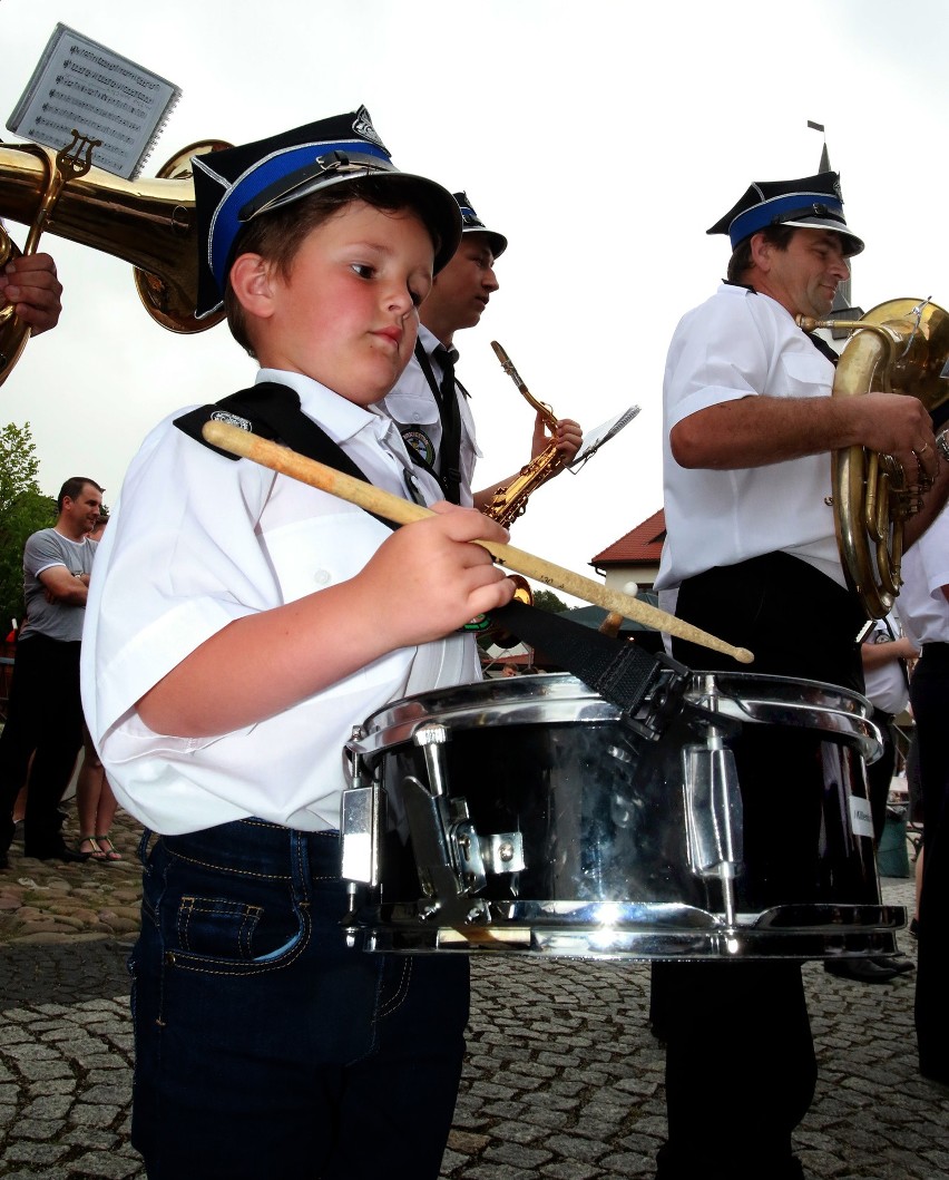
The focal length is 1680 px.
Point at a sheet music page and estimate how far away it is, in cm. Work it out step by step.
Pixel: (95, 103)
Opposite edges: (31, 78), (162, 127)
Size in the image = √((162 - 31)² + (127 - 78)²) = 140 px
True size ≈ 17.9 cm
Distance from the camera = focal length · true size / size in the image = 1680 · 17.9 / 140 = 214.8 cm
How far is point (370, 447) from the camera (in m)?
1.33
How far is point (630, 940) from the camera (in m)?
1.09
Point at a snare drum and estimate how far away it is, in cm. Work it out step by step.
Pixel: (616, 823)
Opposite edges: (342, 823), (870, 828)
Size in the image = √((870 - 342)² + (828 - 823)²) = 528 px
True size ≈ 35.5 cm
Distance from the camera = focal length · true size / size in the image = 1680 · 35.5 / 528 = 113.0 cm
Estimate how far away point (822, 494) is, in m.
1.88
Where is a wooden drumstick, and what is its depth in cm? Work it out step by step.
Pixel: (414, 512)
Opposite edges: (206, 426), (753, 657)
Size in the image = √((753 - 206)² + (657 - 426)²) = 594 px
True size ≈ 37.9 cm
Distance from the camera = focal length · true size / size in the image = 1680 · 37.9 / 594 = 107.2 cm
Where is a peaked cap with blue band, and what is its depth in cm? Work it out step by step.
Pixel: (295, 179)
Opposite edges: (196, 207), (446, 188)
Size in the image = √((446 - 196)² + (207 - 188)²) = 251 px
True size ≈ 20.3 cm
Distance from the camera = focal length · true size / size in the image = 1680 · 20.3 / 251 = 135.9 cm
